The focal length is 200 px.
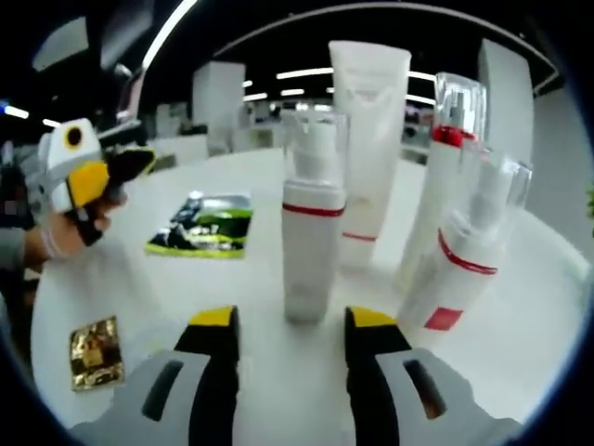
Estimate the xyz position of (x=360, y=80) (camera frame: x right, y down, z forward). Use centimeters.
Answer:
(4.6, -9.8, 10.5)

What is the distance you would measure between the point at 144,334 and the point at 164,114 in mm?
5247

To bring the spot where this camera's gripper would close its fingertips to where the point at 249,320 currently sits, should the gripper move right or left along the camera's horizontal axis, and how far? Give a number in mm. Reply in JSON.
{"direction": "left", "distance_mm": 43}

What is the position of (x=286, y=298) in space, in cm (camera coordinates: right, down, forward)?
(-0.5, 4.6, 11.4)

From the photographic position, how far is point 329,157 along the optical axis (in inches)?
2.95

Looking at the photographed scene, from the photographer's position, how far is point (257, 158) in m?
0.600

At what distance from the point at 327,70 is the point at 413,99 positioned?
2.251m

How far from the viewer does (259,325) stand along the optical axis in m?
0.121

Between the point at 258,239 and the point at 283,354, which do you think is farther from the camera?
the point at 258,239

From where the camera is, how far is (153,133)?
3472 millimetres

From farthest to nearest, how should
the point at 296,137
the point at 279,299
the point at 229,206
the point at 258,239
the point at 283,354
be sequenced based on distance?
1. the point at 229,206
2. the point at 258,239
3. the point at 279,299
4. the point at 283,354
5. the point at 296,137

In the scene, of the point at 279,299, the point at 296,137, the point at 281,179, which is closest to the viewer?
the point at 296,137

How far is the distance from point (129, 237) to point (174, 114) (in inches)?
199.96

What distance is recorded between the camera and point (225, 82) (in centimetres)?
345.3

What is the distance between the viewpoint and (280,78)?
3939mm

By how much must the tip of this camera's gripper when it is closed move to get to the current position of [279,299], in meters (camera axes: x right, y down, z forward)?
(-0.022, 0.003, 0.014)

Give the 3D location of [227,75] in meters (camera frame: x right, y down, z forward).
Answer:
(-1.521, -3.364, 3.409)

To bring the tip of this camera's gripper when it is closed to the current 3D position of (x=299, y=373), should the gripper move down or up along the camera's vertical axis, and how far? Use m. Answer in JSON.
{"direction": "down", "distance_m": 0.034}

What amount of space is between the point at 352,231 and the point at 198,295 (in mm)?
135

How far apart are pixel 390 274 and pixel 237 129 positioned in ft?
12.459

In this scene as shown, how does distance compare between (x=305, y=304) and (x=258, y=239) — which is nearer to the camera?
(x=305, y=304)

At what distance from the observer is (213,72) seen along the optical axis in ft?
10.337

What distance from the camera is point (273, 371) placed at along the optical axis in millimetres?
92

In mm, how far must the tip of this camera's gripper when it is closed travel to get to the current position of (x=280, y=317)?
24

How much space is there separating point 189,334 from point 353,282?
0.430ft

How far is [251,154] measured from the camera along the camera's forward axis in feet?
2.155
